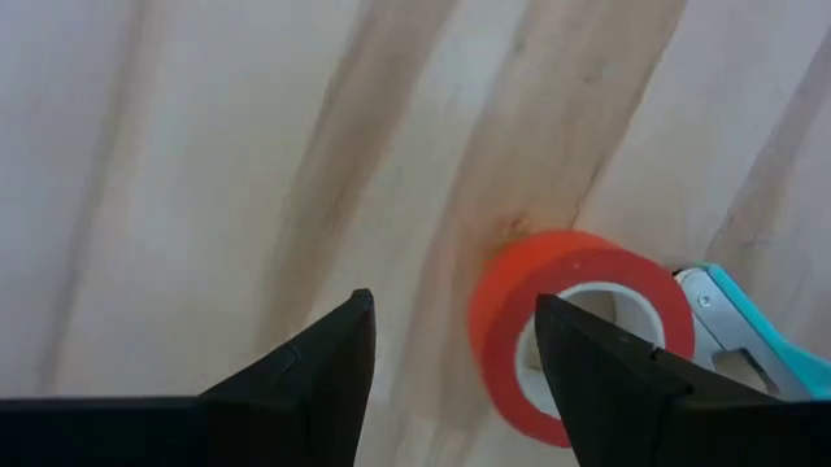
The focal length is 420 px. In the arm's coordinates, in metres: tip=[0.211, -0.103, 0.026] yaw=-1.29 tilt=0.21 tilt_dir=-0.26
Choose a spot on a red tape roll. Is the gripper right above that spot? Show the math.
Red tape roll: pixel (514, 296)
Spot straight below the gripper: (441, 282)
Offset right in the image ≈ 0.016 m
Offset up in the image ≈ 0.003 m
Image right, in the arm's axes = (cos(yaw), sin(yaw)) = (cos(-1.29), sin(-1.29)) = (0.277, -0.961)
Image up, in the arm's axes = (-sin(yaw), cos(yaw)) = (0.961, 0.277)
Move = offset right × image right + offset up × image up = 0.016 × (0.277, -0.961) + 0.003 × (0.961, 0.277) = (0.007, -0.015) m
Target = tip + move = (0.211, -0.103) + (0.007, -0.015) = (0.218, -0.118) m
Length of the move = √(0.007² + (-0.015)²) = 0.017 m
Lined up (within 0.02 m)? 0.017 < 0.02, so yes
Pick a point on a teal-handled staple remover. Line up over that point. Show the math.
Teal-handled staple remover: pixel (739, 340)
Spot straight below the gripper: (441, 282)
Offset right in the image ≈ 0.092 m
Offset up in the image ≈ -0.017 m
Image right, in the arm's axes = (cos(yaw), sin(yaw)) = (cos(-1.29), sin(-1.29)) = (0.277, -0.961)
Image up, in the arm's axes = (-sin(yaw), cos(yaw)) = (0.961, 0.277)
Move = offset right × image right + offset up × image up = 0.092 × (0.277, -0.961) + (-0.017) × (0.961, 0.277) = (0.009, -0.093) m
Target = tip + move = (0.211, -0.103) + (0.009, -0.093) = (0.220, -0.196) m
Length of the move = √(0.009² + (-0.093)²) = 0.093 m
Lined up before moving (within 0.02 m)? 0.093 ≥ 0.02, so no
